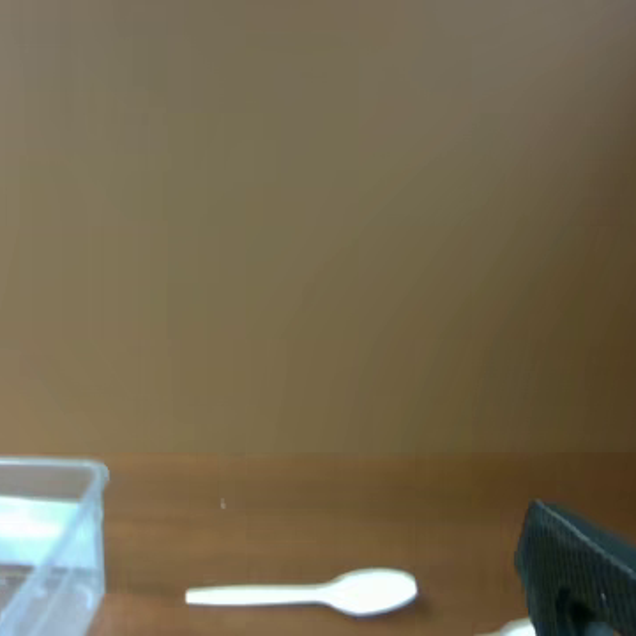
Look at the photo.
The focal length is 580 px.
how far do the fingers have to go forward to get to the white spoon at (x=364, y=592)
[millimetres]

222 mm

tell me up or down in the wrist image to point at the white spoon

down

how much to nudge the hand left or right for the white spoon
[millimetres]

right 89 mm

